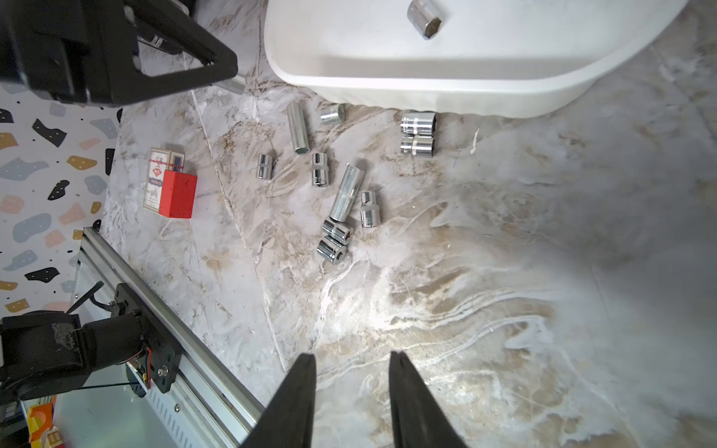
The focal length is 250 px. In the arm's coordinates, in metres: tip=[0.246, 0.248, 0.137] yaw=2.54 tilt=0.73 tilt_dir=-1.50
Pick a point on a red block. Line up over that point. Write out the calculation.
Red block: pixel (180, 184)
Going straight down, the gripper lands at: (430, 303)
Offset right in the image ≈ -0.324 m
Offset up in the image ≈ 0.120 m
Image right, in the arm's axes = (cos(yaw), sin(yaw)) = (cos(2.54), sin(2.54)) = (-0.824, 0.566)
Image up, in the arm's axes = (-sin(yaw), cos(yaw)) = (-0.566, -0.824)
Move = offset right * image right + offset up * image up = -0.324 * (-0.824, 0.566) + 0.120 * (-0.566, -0.824) = (0.199, -0.282) m
Goal = tip + move = (0.246, 0.248) + (0.199, -0.282) = (0.445, -0.034) m
Distance to move = sqrt(0.199^2 + (-0.282)^2) = 0.345 m
Already lined up (within 0.02 m)? 0.345 >= 0.02, so no
